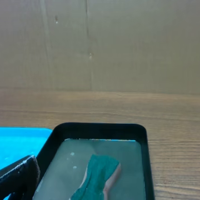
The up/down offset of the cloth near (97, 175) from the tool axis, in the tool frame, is 6 inches down.
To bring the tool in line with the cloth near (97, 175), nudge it left.
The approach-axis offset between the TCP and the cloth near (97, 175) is 5 inches.
